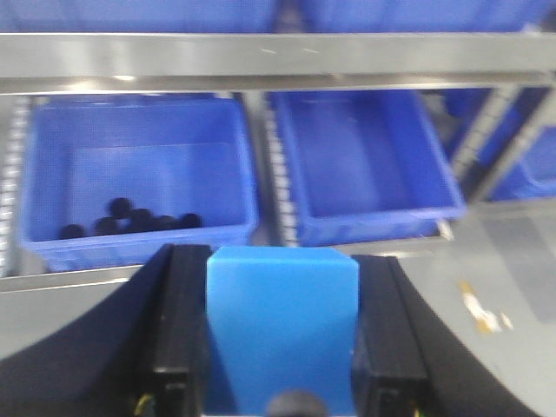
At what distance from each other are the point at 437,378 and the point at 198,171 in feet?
3.28

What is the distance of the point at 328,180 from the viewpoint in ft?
3.55

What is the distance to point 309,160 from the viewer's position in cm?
110.7

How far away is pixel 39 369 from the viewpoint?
62mm

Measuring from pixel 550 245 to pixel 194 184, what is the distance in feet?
3.03

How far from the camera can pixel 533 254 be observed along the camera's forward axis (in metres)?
1.15

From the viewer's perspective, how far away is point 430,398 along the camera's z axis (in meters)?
0.07

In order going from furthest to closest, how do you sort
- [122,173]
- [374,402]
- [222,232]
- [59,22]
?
1. [122,173]
2. [222,232]
3. [59,22]
4. [374,402]

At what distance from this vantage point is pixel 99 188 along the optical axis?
3.283 ft

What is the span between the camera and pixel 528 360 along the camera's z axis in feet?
3.31

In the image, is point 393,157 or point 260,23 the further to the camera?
point 393,157

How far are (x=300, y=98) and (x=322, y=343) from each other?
3.751 ft

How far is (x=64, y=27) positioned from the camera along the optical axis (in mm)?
523

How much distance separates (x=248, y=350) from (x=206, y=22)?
1.679 feet

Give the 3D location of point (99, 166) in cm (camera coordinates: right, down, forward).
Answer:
(-40.2, -5.5, 102.9)

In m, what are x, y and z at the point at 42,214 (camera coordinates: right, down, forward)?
(-0.446, 0.049, 0.854)

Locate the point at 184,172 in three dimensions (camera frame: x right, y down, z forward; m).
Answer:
(-0.203, -0.041, 1.043)

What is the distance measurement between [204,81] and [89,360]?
562mm

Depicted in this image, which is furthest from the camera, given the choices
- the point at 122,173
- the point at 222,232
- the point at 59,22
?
the point at 122,173

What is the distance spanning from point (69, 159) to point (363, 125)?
0.75m

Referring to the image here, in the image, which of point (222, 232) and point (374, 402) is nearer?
point (374, 402)

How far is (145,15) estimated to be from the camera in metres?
0.52

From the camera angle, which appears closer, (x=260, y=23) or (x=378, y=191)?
(x=260, y=23)
